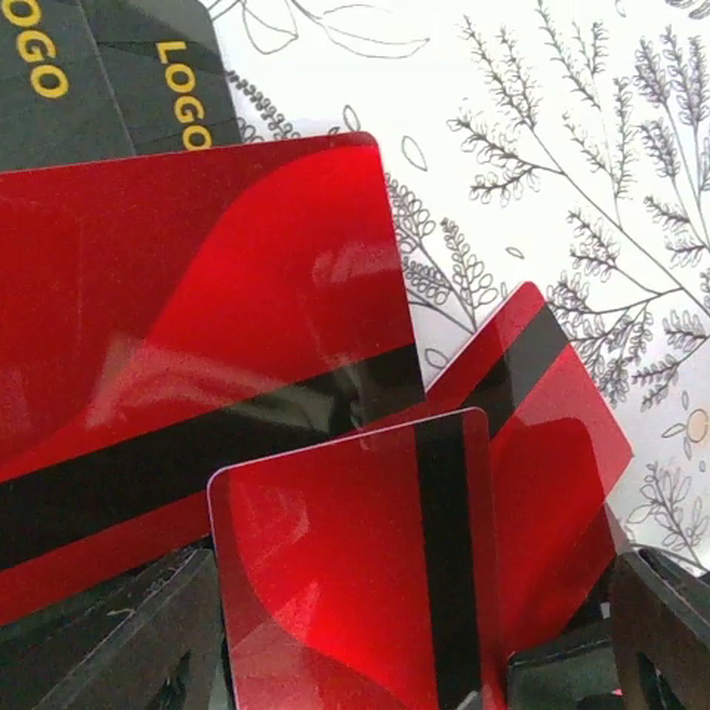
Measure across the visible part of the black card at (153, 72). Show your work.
True size ≈ 1.6 cm
Endpoints: (111, 83), (220, 56)
Apparent size = sqrt((220 - 111)^2 + (83 - 56)^2) = 112 px
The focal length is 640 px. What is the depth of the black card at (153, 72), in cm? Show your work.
Depth = focal length * true size / apparent size = 640 * 1.6 / 112 = 9.1 cm
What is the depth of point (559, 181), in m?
0.13
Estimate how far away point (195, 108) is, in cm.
9.1
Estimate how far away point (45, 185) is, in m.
0.08
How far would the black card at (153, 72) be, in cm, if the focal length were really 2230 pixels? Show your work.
Depth = focal length * true size / apparent size = 2230 * 1.6 / 112 = 31.9 cm
